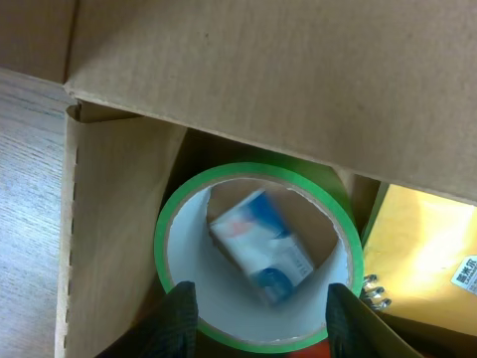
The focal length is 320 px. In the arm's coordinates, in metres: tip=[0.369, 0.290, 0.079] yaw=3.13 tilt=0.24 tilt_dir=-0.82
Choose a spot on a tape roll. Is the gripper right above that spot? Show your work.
Tape roll: pixel (257, 328)
Spot straight below the gripper: (288, 203)
Gap right in the image ≈ -0.009 m
Gap up in the image ≈ -0.049 m
Image right, in the arm's axes = (cos(yaw), sin(yaw)) = (cos(3.13), sin(3.13)) = (-1.000, 0.012)
Image up, in the arm's axes = (-sin(yaw), cos(yaw)) = (-0.012, -1.000)
Move = gap right * image right + gap up * image up = -0.009 * (-1.000, 0.012) + (-0.049) * (-0.012, -1.000) = (0.010, 0.049) m
New position = tip + move = (0.369, 0.290) + (0.010, 0.049) = (0.379, 0.339) m
Distance to move = sqrt(0.010^2 + 0.049^2) = 0.050 m
Lined up (within 0.02 m)? 0.050 >= 0.02, so no
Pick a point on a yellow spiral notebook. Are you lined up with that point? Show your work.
Yellow spiral notebook: pixel (456, 255)
Spot straight below the gripper: (288, 203)
Gap right in the image ≈ 0.079 m
Gap up in the image ≈ -0.013 m
Image right, in the arm's axes = (cos(yaw), sin(yaw)) = (cos(3.13), sin(3.13)) = (-1.000, 0.012)
Image up, in the arm's axes = (-sin(yaw), cos(yaw)) = (-0.012, -1.000)
Move = gap right * image right + gap up * image up = 0.079 * (-1.000, 0.012) + (-0.013) * (-0.012, -1.000) = (-0.079, 0.014) m
New position = tip + move = (0.369, 0.290) + (-0.079, 0.014) = (0.290, 0.304) m
Distance to move = sqrt((-0.079)^2 + 0.014^2) = 0.080 m
Lined up (within 0.02 m)? 0.080 >= 0.02, so no
